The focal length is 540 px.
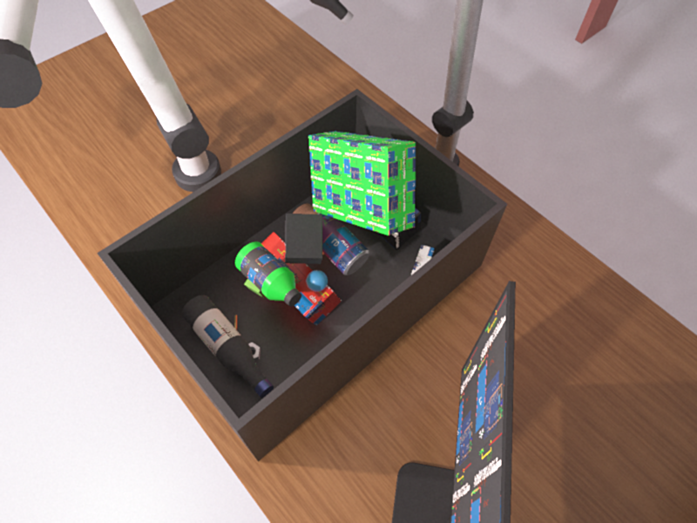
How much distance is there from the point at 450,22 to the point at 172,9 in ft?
4.704

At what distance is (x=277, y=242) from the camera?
109.1 centimetres

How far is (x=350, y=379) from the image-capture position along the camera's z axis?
1033 millimetres

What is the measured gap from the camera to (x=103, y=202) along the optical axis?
1.250m

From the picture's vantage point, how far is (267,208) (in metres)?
1.172

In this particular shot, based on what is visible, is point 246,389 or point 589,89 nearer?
point 246,389

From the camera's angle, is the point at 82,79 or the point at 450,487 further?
the point at 82,79

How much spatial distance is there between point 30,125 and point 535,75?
6.440ft

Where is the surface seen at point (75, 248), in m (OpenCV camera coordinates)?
(-0.595, -0.028, 1.186)

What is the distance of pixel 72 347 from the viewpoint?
1.724 metres

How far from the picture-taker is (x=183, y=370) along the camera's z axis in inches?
41.18

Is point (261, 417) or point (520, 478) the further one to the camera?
point (520, 478)

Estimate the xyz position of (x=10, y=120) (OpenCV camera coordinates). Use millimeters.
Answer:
(-857, -357, 1381)

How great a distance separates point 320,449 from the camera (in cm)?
97.3

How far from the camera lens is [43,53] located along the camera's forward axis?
7.999 feet

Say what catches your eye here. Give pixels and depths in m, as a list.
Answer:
- can [342, 246]: 1.020 m
- bottle [267, 274]: 0.958 m
- box [364, 179]: 0.912 m
- ball [316, 281]: 1.005 m

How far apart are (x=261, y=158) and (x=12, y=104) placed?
0.419 m

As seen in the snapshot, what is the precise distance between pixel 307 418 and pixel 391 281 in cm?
33.1
